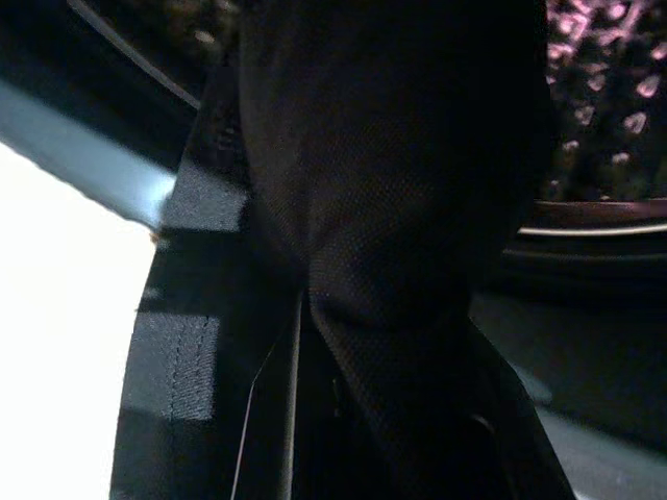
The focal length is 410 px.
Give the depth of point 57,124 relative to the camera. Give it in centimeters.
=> 19.3
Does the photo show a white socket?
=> no
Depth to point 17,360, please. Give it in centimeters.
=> 20.6
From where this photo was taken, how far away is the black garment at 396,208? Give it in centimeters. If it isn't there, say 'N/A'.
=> 7.4
